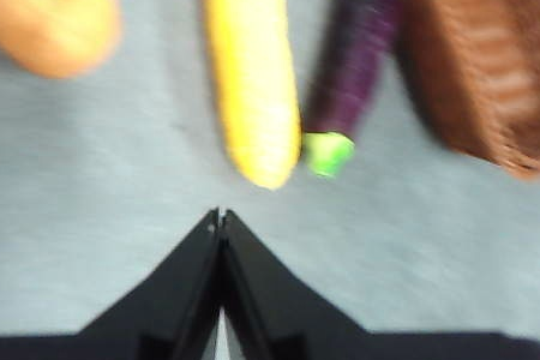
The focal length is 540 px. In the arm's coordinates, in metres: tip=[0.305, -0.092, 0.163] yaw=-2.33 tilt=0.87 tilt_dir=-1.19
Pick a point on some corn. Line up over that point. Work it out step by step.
Corn: at (252, 72)
Where the gripper would land: (80, 291)
Error right in the picture ≈ 0.075 m
Error up in the picture ≈ 0.114 m
Picture right, in the arm's axes = (cos(yaw), sin(yaw)) = (cos(-2.33), sin(-2.33)) = (-0.688, -0.725)
Picture up, in the arm's axes = (-sin(yaw), cos(yaw)) = (0.725, -0.688)
Move = error right × picture right + error up × picture up = 0.075 × (-0.688, -0.725) + 0.114 × (0.725, -0.688) = (0.031, -0.133) m
New position = tip + move = (0.305, -0.092) + (0.031, -0.133) = (0.336, -0.225) m
Length of the move = √(0.031² + (-0.133)²) = 0.137 m
Already lined up (within 0.02 m)? 0.137 ≥ 0.02, so no
